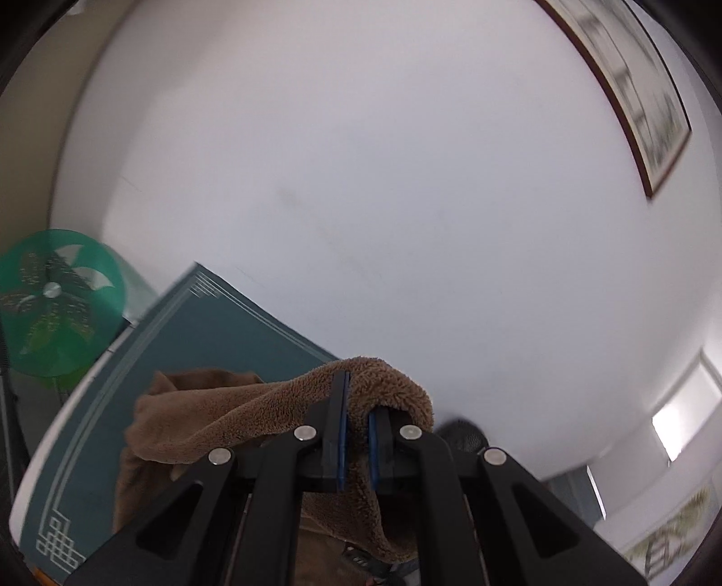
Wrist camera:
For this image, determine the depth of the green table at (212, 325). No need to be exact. ~0.54 m
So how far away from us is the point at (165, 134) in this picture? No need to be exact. ~0.45 m
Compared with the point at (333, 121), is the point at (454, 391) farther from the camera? yep
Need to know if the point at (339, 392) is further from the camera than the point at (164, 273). nope
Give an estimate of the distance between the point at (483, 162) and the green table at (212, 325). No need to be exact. ~0.68 m
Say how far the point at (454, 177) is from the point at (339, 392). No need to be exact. ~0.57 m
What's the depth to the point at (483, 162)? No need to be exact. ~0.49 m
